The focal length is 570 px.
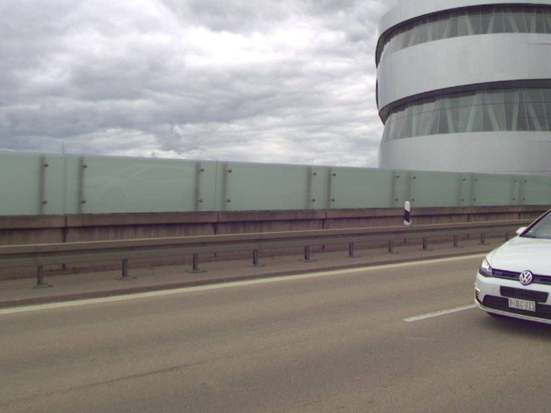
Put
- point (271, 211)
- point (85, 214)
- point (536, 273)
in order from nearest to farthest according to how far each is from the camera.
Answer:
point (536, 273) < point (85, 214) < point (271, 211)

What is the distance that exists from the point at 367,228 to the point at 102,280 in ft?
19.5

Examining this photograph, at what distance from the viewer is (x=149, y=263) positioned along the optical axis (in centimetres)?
1102

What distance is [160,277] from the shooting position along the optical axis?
30.8ft

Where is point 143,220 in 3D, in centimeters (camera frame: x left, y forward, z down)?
(246, 1089, 25)

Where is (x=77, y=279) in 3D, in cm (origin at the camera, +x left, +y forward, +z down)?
(313, 930, 111)

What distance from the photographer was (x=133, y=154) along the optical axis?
10.8 metres

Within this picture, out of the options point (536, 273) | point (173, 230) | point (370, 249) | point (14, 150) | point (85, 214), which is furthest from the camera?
point (370, 249)

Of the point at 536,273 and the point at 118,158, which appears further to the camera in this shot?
the point at 118,158

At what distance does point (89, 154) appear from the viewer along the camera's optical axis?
33.8 ft

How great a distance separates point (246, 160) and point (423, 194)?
6.06m

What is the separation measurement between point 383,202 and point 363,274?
5198mm

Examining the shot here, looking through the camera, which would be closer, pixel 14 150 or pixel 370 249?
pixel 14 150

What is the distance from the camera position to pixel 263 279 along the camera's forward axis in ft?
31.6

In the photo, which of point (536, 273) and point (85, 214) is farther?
point (85, 214)

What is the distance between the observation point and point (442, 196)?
1647cm

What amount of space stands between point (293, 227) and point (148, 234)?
3.03 m

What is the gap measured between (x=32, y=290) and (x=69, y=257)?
727 mm

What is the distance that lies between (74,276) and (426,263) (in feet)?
21.9

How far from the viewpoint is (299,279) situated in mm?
9654

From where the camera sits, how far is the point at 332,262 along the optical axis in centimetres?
1135

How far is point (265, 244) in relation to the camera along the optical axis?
11.0 metres

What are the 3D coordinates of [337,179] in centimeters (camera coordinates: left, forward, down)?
(-151, 1385, -64)
